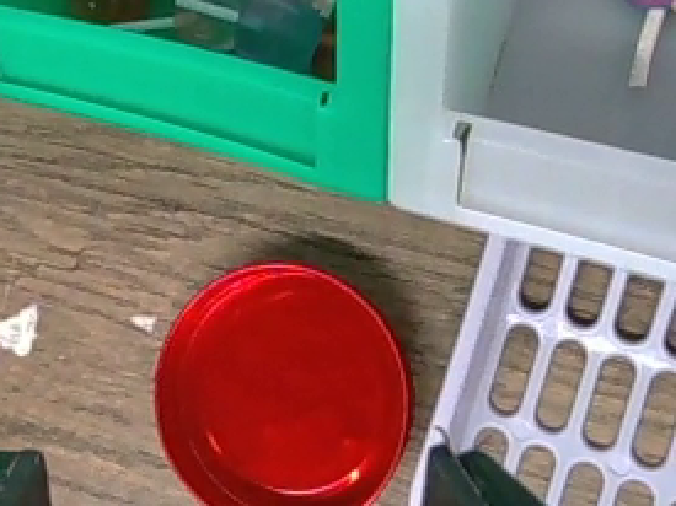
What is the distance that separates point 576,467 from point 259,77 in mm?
114

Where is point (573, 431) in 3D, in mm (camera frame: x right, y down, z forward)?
(53, 40, 230)

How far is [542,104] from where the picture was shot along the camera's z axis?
233 mm

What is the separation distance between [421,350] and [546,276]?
3.5 centimetres

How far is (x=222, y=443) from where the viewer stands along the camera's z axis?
0.823 feet

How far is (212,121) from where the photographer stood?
0.720 feet

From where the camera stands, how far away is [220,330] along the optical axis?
0.823ft

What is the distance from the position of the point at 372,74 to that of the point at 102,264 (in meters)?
0.11

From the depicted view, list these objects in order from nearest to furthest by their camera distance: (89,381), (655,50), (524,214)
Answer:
1. (524,214)
2. (655,50)
3. (89,381)

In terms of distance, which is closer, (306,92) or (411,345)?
(306,92)

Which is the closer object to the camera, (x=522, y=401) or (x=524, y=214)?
(x=524, y=214)

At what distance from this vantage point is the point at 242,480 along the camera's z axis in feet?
0.82

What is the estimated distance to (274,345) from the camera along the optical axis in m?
0.25

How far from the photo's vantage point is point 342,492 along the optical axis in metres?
0.24

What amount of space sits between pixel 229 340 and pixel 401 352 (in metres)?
0.04

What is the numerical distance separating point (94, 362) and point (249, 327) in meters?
0.05

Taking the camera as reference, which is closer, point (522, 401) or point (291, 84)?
point (291, 84)

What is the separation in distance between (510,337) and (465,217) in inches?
1.67

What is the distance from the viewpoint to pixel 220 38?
0.804 ft

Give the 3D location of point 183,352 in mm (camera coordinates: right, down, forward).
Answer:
(-40, 26, 248)

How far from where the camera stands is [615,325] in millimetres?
228

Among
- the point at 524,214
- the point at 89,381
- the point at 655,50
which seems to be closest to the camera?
the point at 524,214

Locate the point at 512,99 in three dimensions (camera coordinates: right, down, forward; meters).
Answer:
(0.042, -0.037, 0.235)
